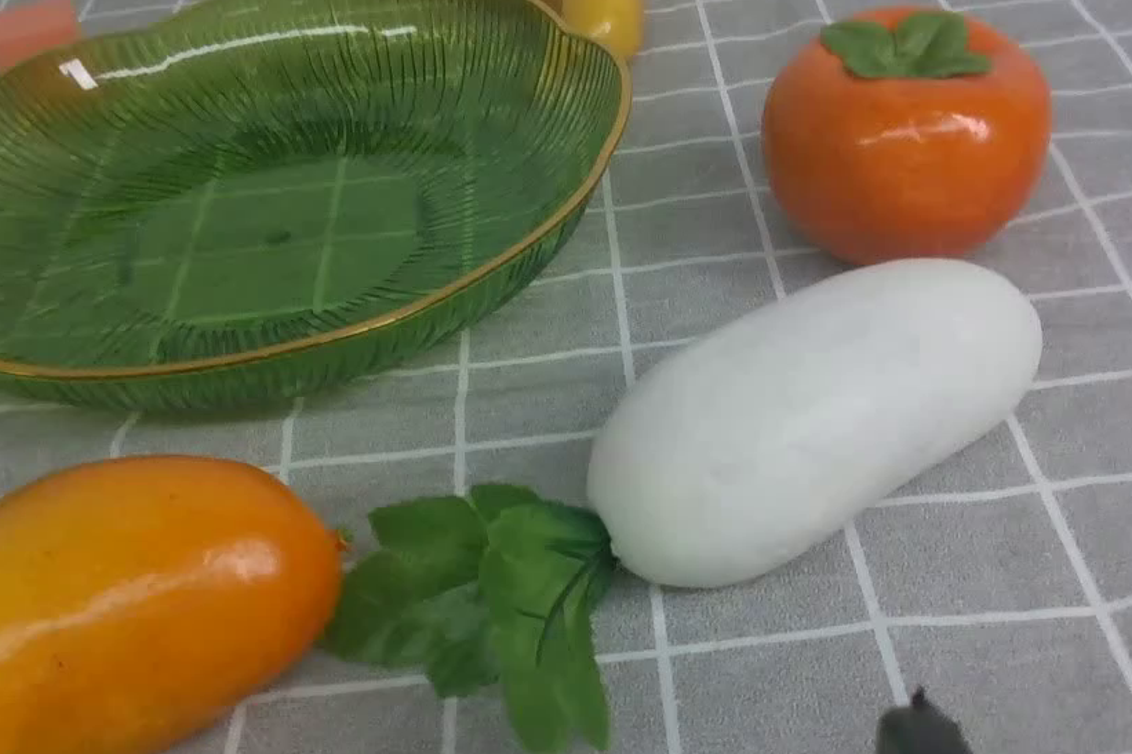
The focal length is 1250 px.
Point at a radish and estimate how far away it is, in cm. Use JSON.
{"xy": [799, 414], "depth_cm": 26.6}
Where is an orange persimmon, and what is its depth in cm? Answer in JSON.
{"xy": [909, 104], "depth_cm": 33.0}
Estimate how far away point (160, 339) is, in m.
0.393
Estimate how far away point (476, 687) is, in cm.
27.7
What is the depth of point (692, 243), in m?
0.397
